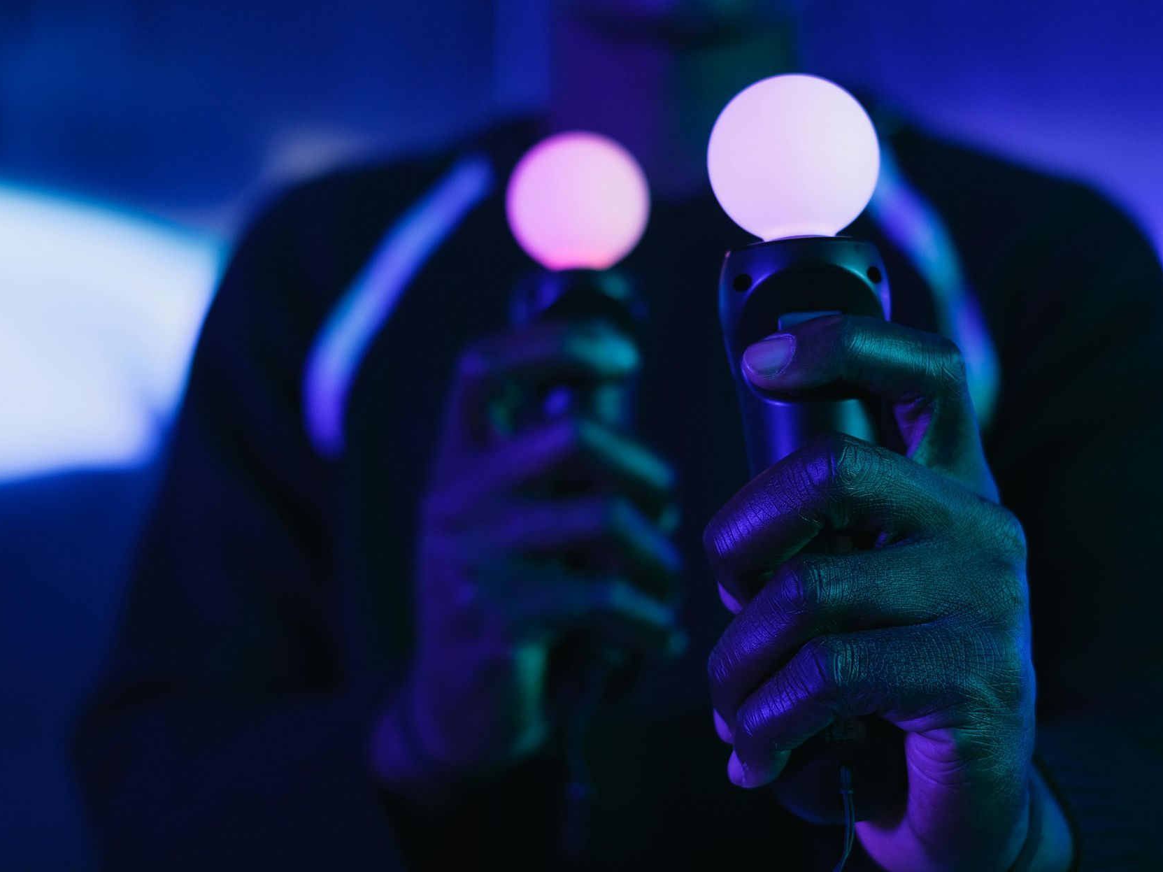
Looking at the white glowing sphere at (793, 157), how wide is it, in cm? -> 4.7
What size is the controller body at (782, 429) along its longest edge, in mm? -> 151
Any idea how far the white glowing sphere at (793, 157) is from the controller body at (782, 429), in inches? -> 3.0
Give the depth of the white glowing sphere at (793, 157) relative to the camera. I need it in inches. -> 12.7
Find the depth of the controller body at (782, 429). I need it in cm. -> 30.9
